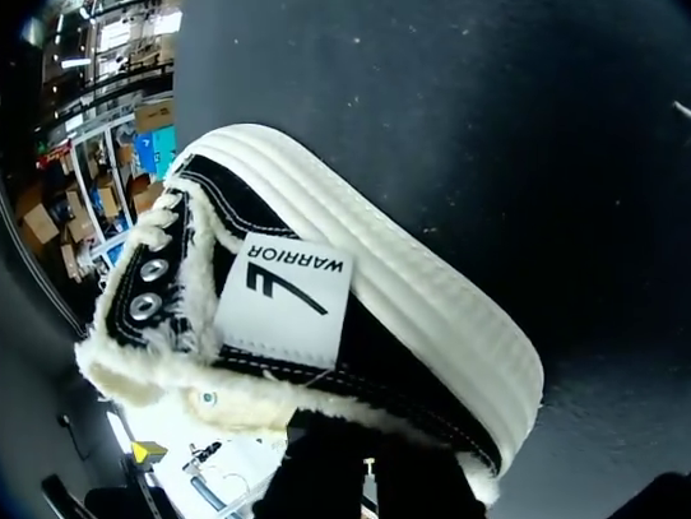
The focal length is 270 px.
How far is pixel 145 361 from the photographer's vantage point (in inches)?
2.00

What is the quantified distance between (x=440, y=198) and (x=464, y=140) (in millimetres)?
21

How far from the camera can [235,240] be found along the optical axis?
0.087m

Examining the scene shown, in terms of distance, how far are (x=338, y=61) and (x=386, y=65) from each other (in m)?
0.024

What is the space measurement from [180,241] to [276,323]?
2.10 inches

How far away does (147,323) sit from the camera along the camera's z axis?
58mm

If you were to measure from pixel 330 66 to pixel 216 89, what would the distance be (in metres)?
0.144

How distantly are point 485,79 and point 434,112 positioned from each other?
20 millimetres

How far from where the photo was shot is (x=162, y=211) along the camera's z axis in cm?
9.8

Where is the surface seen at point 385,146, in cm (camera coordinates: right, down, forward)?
(1.3, -4.0, 8.7)

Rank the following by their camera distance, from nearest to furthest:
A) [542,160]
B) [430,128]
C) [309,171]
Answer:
[542,160]
[430,128]
[309,171]

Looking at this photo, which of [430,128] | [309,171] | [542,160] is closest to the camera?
[542,160]

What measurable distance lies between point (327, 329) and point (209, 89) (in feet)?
0.769

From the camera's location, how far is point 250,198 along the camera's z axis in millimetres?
97

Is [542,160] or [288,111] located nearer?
[542,160]

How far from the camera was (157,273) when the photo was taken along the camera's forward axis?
0.075 meters

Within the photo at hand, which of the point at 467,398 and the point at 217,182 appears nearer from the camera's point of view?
the point at 467,398

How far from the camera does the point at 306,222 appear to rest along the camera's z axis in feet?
0.287

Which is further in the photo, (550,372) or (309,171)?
(309,171)

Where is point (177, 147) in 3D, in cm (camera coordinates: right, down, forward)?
(-27.7, -18.6, 34.9)

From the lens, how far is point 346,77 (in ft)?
0.278

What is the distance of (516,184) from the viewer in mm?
60

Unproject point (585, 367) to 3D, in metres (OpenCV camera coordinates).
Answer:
(0.080, 0.035, 0.057)
